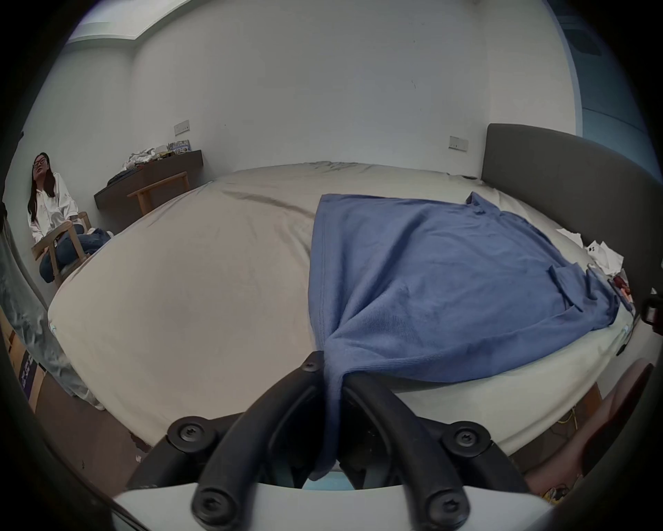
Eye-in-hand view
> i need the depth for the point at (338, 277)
22.5 cm
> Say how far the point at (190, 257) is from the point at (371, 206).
38.4 cm
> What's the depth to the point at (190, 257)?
29.2 cm
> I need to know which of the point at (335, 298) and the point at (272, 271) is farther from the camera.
the point at (272, 271)
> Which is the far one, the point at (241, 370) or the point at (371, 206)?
the point at (371, 206)
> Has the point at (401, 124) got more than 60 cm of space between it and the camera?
yes
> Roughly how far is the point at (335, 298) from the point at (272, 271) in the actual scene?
10.3 cm
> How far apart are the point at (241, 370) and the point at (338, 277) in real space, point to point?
14.2 cm
